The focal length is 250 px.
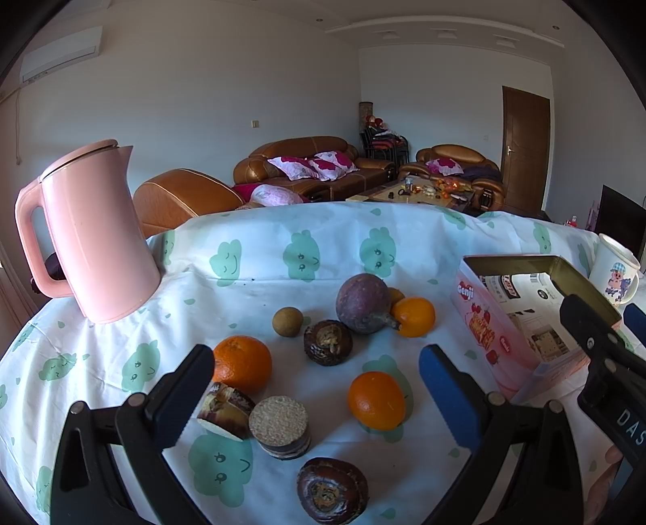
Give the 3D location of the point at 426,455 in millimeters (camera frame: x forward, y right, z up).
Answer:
(112, 69, -112)

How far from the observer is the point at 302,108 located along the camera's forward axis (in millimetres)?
2793

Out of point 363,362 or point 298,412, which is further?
point 363,362

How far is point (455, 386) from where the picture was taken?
71 millimetres

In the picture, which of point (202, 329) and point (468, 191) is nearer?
point (202, 329)

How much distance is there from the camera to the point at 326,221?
0.300m

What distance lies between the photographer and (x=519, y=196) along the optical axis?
2.941 m

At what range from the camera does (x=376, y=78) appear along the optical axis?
10.887 feet

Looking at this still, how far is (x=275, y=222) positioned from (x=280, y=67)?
10.665ft

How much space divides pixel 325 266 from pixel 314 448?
0.204 meters

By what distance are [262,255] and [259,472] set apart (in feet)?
0.780

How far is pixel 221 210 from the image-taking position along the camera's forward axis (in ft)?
3.382

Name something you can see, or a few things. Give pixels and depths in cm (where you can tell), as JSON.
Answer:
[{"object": "purple passion fruit", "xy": [363, 303], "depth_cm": 18.7}, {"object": "cloud-print tablecloth", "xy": [250, 250], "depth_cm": 30.0}, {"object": "small brown longan", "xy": [288, 321], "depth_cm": 20.6}, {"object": "pink kettle", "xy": [93, 234]}]

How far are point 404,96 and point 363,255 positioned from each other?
453.3 centimetres

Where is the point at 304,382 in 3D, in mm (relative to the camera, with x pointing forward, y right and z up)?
(174, -9, -79)

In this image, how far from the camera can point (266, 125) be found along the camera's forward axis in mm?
2485

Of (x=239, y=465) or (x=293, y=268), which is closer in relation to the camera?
(x=239, y=465)

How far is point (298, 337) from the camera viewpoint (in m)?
0.214
